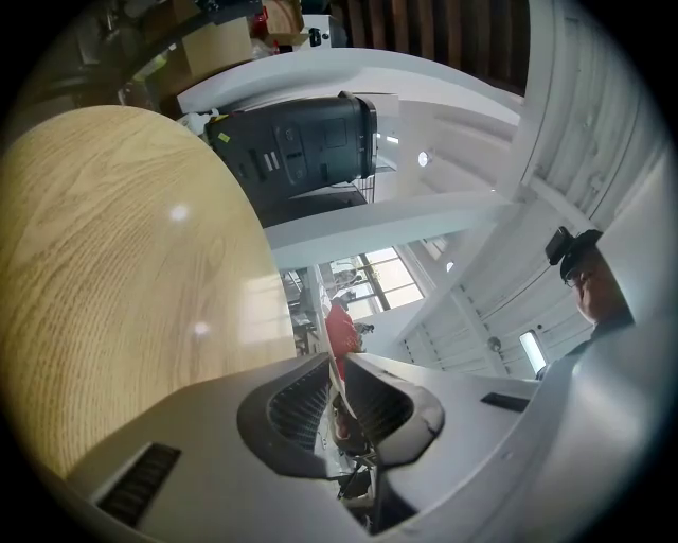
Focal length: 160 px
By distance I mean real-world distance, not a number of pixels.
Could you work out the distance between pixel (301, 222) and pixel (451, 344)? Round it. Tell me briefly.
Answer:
Close to 332 centimetres.
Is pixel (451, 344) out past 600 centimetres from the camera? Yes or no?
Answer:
no
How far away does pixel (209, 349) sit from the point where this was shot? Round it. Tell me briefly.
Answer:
I'd say 13 centimetres.
